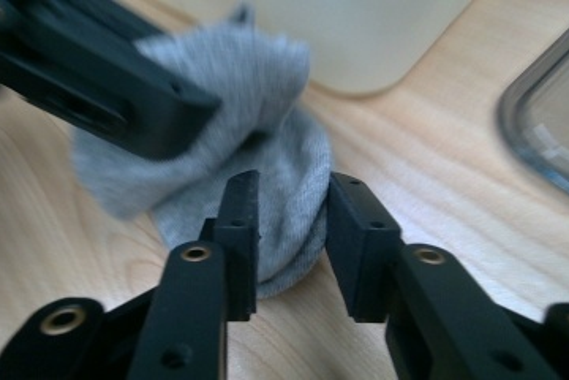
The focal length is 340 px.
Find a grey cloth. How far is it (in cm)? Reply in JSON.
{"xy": [261, 136], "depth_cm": 11.9}
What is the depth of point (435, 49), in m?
0.153
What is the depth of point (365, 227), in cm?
7.1
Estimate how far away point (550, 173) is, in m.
0.119
